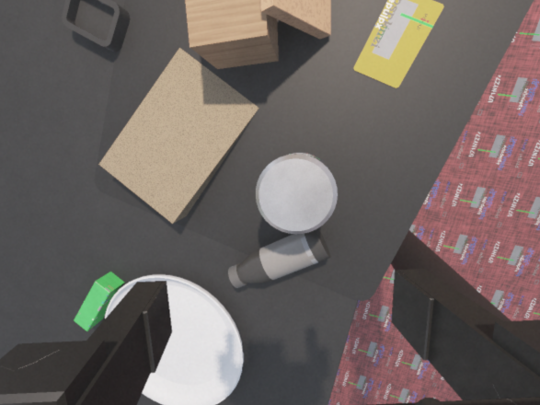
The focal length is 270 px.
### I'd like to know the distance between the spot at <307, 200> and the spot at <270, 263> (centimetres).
Approx. 12cm

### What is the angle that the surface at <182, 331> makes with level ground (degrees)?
Approx. 0 degrees

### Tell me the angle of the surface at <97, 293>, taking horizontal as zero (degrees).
Approx. 0 degrees

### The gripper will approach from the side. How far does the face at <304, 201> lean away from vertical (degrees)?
Approx. 90 degrees

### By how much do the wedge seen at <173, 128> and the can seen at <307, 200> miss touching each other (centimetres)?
Approx. 6cm

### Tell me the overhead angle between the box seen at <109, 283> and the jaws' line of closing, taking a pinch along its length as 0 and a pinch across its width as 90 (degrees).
Approx. 53 degrees

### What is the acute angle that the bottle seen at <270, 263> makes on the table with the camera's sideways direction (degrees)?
Approx. 28 degrees

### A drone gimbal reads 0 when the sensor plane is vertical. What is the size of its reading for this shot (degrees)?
Approx. 75 degrees

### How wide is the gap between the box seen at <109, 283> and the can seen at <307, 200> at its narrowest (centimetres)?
Approx. 29cm

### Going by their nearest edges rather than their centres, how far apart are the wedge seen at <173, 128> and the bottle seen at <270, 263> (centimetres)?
Approx. 10cm

